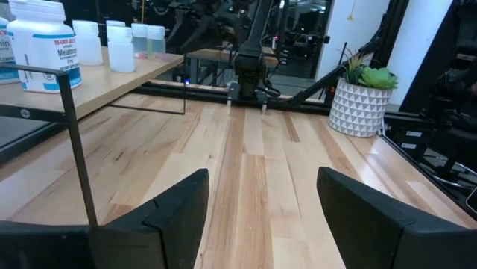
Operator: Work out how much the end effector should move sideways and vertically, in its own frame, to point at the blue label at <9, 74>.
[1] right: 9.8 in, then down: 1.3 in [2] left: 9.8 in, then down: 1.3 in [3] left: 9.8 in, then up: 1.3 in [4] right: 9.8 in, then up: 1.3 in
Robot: [3]
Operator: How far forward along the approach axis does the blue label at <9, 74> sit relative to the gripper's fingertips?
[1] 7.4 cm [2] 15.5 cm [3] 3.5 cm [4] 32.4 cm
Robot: [2]
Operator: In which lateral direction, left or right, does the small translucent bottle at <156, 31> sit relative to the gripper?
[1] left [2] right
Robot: [1]
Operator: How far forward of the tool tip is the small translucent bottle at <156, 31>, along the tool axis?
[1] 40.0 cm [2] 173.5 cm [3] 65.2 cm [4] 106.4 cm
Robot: [1]
